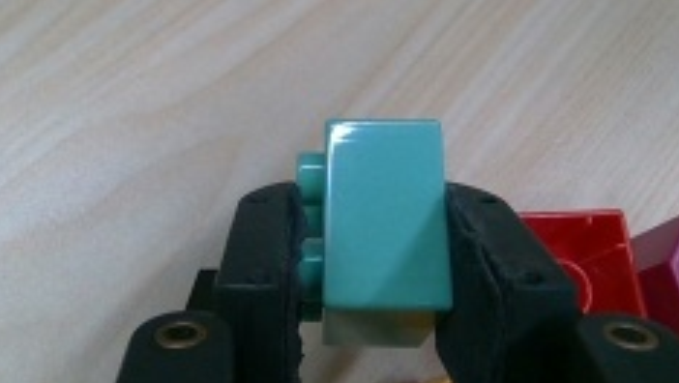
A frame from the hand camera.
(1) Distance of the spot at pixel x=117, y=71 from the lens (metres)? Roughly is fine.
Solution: Around 0.15 metres.
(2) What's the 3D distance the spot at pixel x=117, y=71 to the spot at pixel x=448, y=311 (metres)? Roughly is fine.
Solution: Around 0.10 metres.
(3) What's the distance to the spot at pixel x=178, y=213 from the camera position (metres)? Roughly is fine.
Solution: Around 0.14 metres.
